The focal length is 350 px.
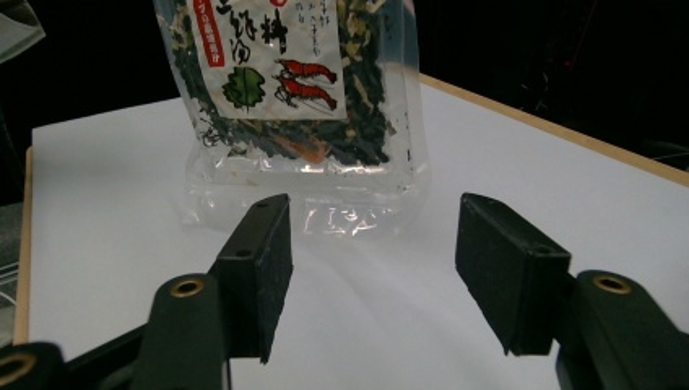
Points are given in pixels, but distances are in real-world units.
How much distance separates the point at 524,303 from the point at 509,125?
412mm

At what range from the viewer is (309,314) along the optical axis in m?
0.224

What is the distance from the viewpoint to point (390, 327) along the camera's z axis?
216 millimetres

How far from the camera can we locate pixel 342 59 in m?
0.221

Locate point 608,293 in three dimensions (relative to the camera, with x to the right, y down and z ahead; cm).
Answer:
(4.7, 1.7, 6.2)

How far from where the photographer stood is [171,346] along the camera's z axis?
0.051m

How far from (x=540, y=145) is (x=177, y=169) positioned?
392mm

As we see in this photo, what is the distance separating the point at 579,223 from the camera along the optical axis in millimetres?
290

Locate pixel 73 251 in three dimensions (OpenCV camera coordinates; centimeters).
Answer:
(-20.7, 4.3, 26.8)

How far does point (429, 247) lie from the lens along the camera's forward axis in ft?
0.886

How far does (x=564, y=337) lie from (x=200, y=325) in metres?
0.067

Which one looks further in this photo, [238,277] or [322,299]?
[322,299]

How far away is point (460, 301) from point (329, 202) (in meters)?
0.129

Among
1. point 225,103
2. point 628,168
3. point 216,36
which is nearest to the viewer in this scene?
point 216,36

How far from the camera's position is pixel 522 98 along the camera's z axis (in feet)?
5.159

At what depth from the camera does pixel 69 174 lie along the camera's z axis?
0.352 metres

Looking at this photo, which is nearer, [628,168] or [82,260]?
[82,260]
